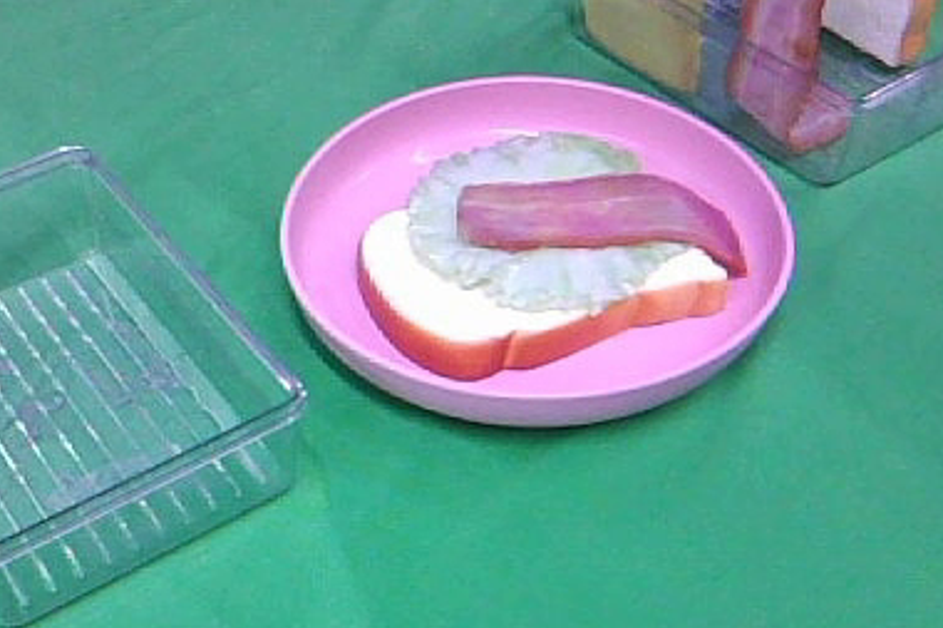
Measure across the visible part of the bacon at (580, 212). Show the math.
Physical size ≈ 11.7 cm
Edges: (460, 199), (734, 229)
Apparent size = √((734 - 460)² + (229 - 199)²) = 276 px
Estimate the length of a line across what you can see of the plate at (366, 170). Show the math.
Physical size ≈ 21.0 cm
Edges: (281, 250), (792, 250)
Apparent size = 792 - 281 = 511 px
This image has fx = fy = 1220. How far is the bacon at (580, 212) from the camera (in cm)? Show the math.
Distance from the camera = focal length × physical size / apparent size = 1220 × 11.7 / 276 = 51.7 cm
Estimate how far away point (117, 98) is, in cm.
64.7
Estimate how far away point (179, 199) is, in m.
0.59
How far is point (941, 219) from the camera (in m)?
0.55
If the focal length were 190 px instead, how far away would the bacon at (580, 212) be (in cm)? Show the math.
Distance from the camera = focal length × physical size / apparent size = 190 × 11.7 / 276 = 8.1 cm
